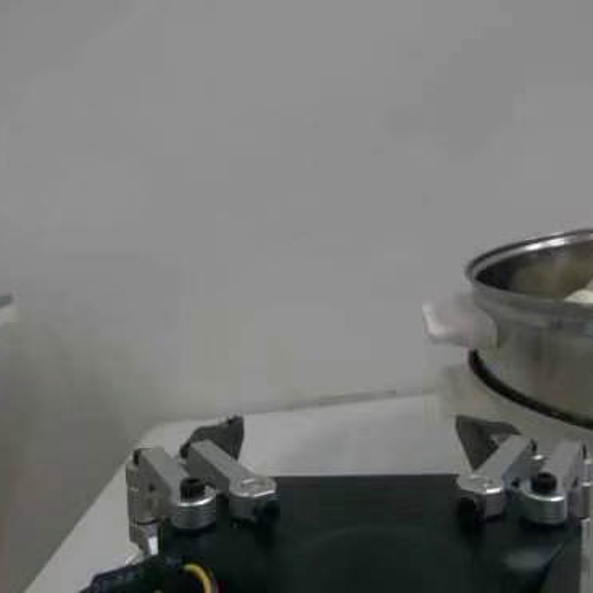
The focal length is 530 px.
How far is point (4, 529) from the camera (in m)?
0.833
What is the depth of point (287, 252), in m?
0.694
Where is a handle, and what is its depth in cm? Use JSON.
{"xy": [460, 326], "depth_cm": 36.3}
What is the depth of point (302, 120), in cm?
65.2
